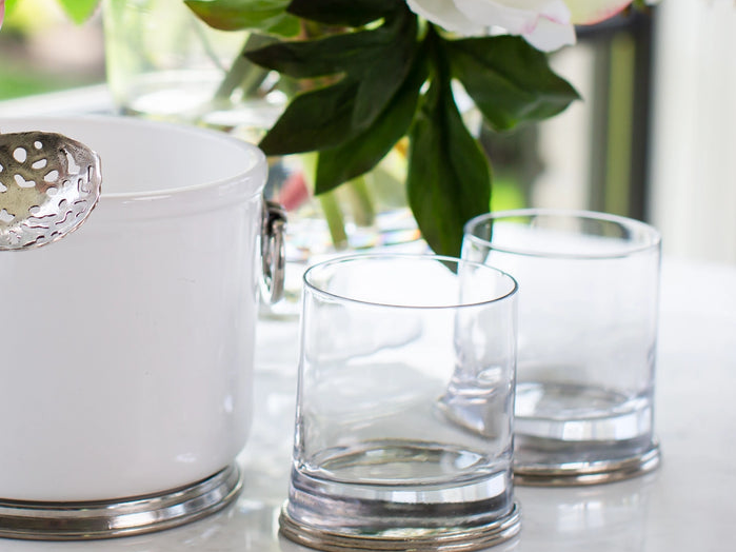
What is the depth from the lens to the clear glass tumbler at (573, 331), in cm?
103.6
